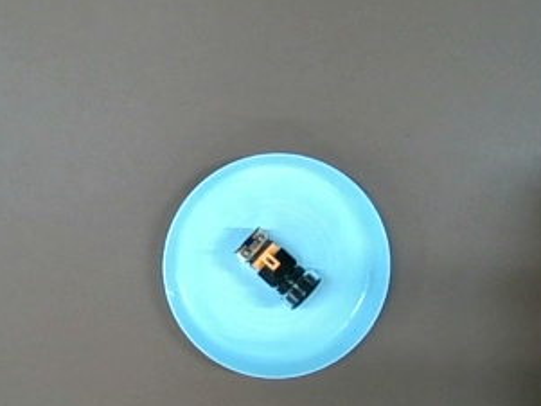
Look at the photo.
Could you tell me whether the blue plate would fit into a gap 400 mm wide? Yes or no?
yes

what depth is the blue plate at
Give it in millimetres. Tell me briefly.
The depth of the blue plate is 577 mm.

